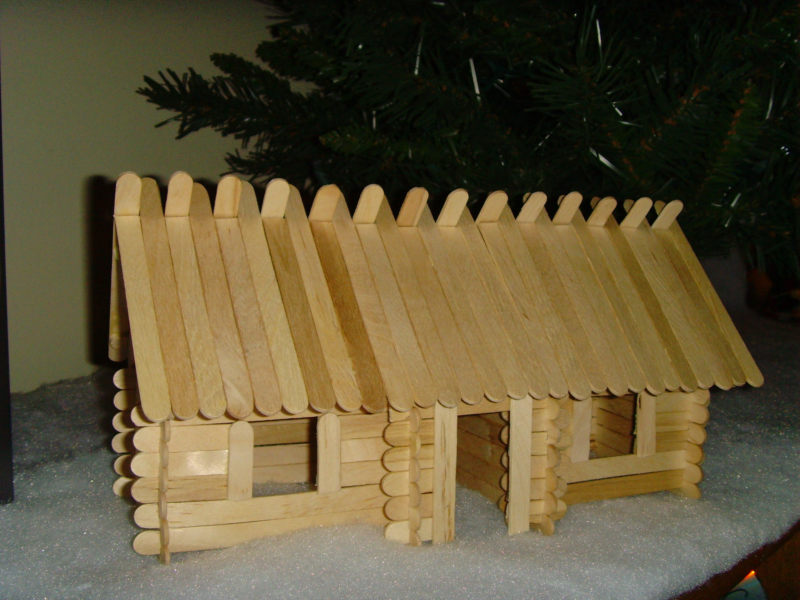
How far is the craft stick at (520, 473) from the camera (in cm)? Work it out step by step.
Opposite edges: (520, 398), (517, 533)
Actual size ≈ 5.4 cm
Size in pixels = √((520 − 517)² + (533 − 398)²) = 135 px
Focal length ≈ 900 px
Distance = focal length × actual size / size in pixels = 900 × 5.4 / 135 = 36.0 cm
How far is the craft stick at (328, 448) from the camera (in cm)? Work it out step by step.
Opposite edges: (328, 413), (328, 493)
Actual size ≈ 3.1 cm
Size in pixels = 493 − 413 = 80 px
Distance = focal length × actual size / size in pixels = 900 × 3.1 / 80 = 34.9 cm
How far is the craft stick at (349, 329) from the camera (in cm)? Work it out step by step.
Opposite edges: (322, 222), (377, 412)
Actual size ≈ 7.8 cm
Size in pixels = √((377 − 322)² + (412 − 222)²) = 198 px
Distance = focal length × actual size / size in pixels = 900 × 7.8 / 198 = 35.5 cm
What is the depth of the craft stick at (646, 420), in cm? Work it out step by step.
Opposite edges: (645, 390), (642, 457)
Actual size ≈ 3.0 cm
Size in pixels = √((645 − 642)² + (457 − 390)²) = 67 px
Distance = focal length × actual size / size in pixels = 900 × 3.0 / 67 = 40.3 cm
